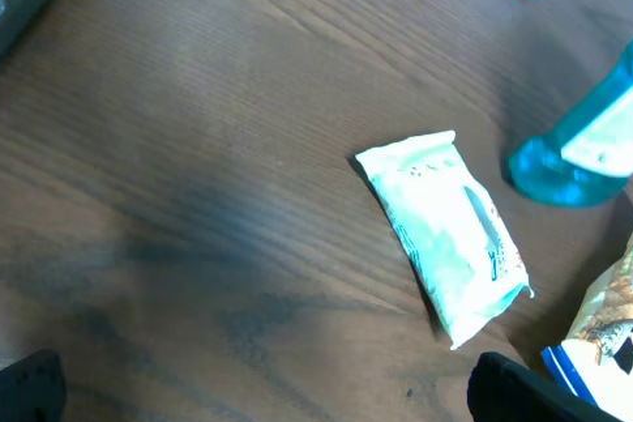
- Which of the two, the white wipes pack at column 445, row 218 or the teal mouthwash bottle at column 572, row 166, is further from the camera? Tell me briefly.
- The teal mouthwash bottle lies farther out.
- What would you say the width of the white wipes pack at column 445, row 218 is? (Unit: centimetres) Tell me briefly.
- It's about 5.8 centimetres across.
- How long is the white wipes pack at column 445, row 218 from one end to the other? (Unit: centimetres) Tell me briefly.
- It's about 11.5 centimetres long.
